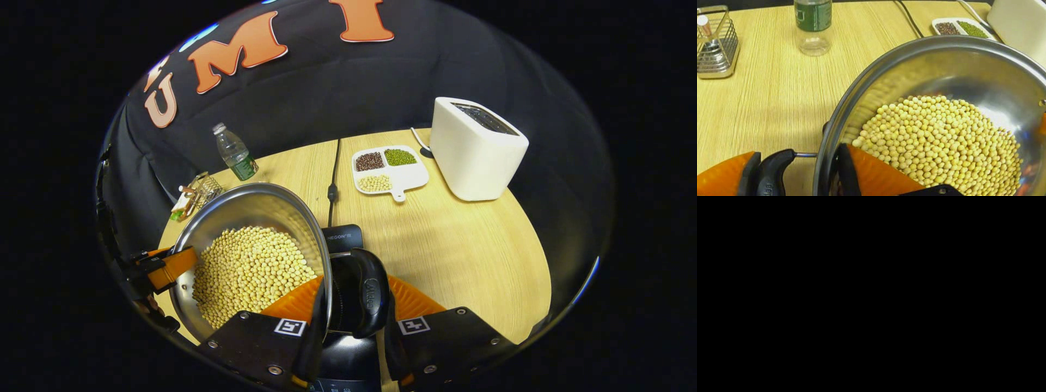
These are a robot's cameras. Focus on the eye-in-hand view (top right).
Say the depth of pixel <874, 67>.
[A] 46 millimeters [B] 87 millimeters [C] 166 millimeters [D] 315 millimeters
[C]

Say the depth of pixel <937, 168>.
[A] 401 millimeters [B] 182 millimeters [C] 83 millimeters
[B]

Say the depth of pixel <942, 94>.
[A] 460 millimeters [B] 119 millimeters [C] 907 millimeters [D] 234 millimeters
[D]

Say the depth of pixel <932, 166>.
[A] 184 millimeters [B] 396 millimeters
[A]

